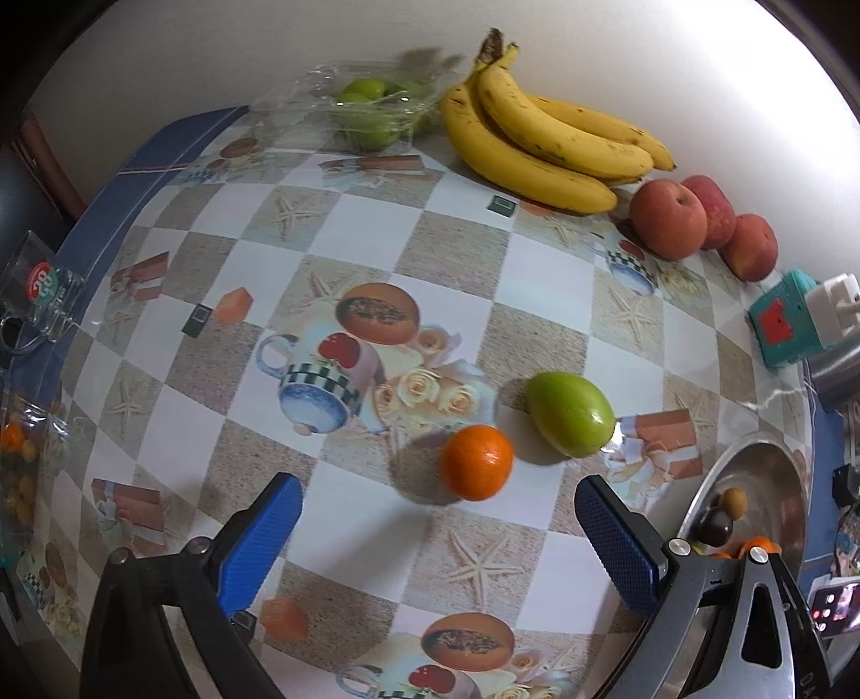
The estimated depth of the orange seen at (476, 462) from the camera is 14 cm.
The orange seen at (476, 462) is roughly 3 cm across.
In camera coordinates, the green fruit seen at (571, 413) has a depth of 15 cm.
